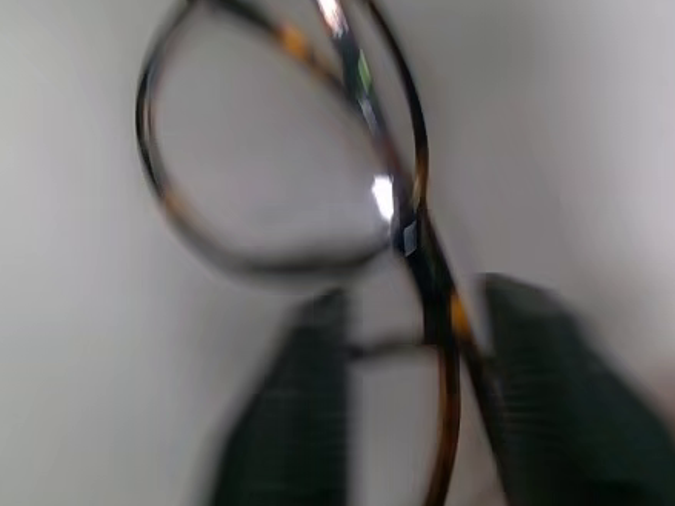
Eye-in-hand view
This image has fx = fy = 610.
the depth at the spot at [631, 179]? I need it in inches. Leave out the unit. 5.7
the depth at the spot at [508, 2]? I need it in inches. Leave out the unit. 5.2
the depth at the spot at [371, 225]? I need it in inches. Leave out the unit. 4.8
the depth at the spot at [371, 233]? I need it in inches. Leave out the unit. 4.7
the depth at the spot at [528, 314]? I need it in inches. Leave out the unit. 3.3
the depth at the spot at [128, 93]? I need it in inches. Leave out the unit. 4.4
